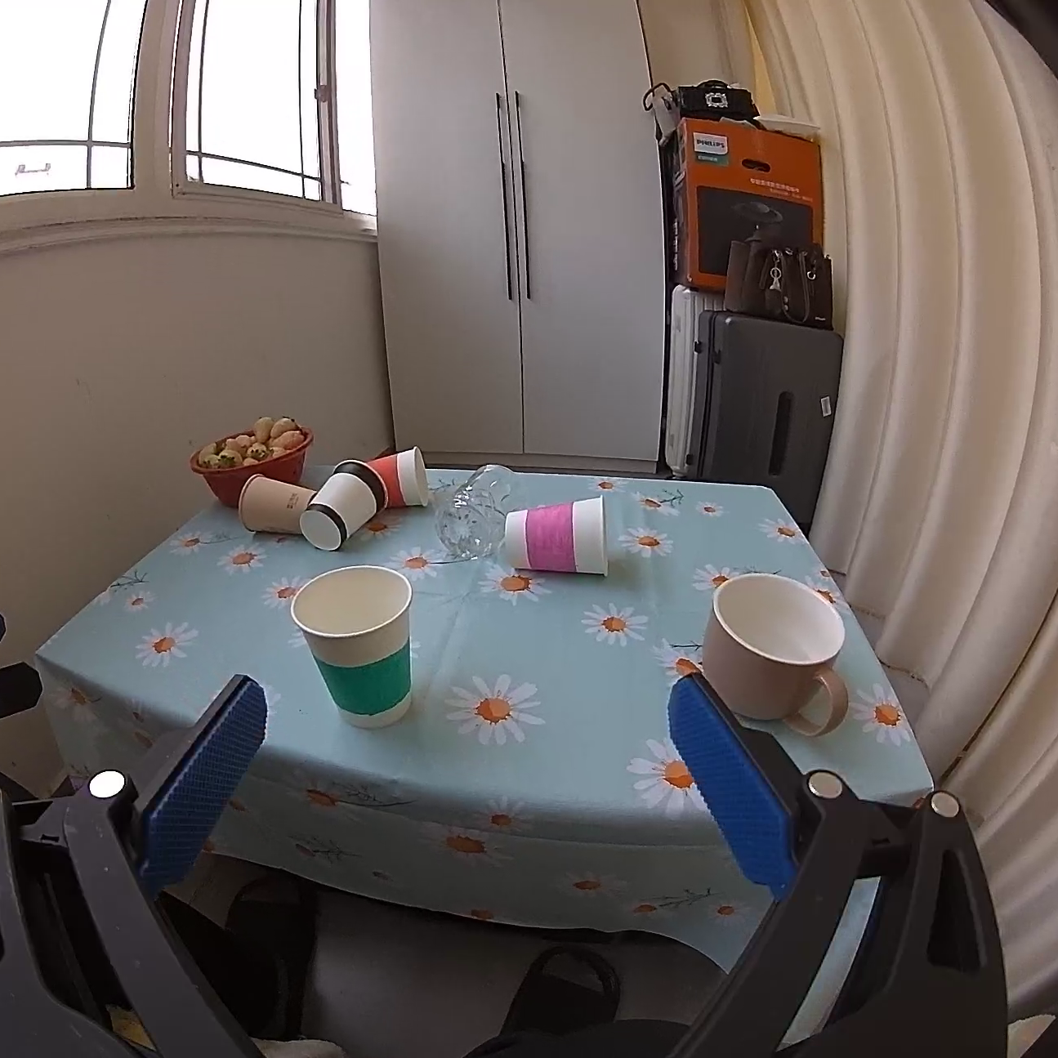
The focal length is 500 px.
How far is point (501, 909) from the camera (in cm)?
35.9
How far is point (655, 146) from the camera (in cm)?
118.6
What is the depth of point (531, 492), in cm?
64.9
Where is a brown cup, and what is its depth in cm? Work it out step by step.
Pixel: (267, 503)
Endpoints: (266, 531), (280, 482)
Span in pixels = √((280 − 266)² + (531 − 482)²) = 51 px
True span ≈ 6.0 cm
Depth = focal length × true span ÷ span in pixels = 500 × 6.0 ÷ 51 = 58.8 cm
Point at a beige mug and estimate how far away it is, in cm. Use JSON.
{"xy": [776, 640], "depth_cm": 31.9}
